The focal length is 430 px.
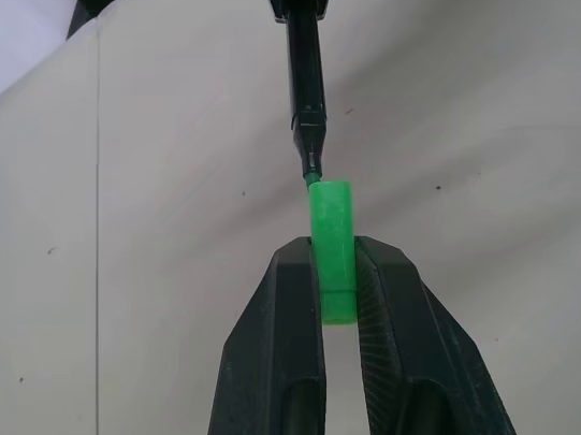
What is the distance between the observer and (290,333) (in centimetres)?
6.5

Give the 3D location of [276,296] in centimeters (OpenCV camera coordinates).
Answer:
(-0.2, 1.3, 7.2)

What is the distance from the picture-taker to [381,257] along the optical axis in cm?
8.3

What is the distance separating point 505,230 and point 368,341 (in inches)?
4.65

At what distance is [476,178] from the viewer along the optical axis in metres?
0.186

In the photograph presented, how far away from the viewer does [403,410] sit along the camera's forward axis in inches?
2.39

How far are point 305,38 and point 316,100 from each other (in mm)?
23

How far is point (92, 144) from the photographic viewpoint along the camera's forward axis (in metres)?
0.382

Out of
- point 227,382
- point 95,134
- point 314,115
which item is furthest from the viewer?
point 95,134

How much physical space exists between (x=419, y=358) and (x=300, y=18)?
11.4 centimetres

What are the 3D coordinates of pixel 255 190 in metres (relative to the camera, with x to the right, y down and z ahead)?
(-0.021, -0.016, 0.249)

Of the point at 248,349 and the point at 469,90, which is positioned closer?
the point at 248,349

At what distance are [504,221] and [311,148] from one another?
0.100 meters

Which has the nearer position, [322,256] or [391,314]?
[391,314]

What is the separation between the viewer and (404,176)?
8.02 inches

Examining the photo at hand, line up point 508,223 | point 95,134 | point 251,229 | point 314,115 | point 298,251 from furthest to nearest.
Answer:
1. point 95,134
2. point 251,229
3. point 508,223
4. point 314,115
5. point 298,251

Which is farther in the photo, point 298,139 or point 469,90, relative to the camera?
point 469,90

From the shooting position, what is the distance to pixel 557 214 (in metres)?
0.164

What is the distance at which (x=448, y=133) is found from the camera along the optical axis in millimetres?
204

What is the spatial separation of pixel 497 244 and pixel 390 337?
0.124 meters

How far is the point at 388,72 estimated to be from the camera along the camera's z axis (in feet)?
0.784

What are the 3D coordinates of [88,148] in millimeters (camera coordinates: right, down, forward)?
(-183, -62, 382)

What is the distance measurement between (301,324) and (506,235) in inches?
5.24
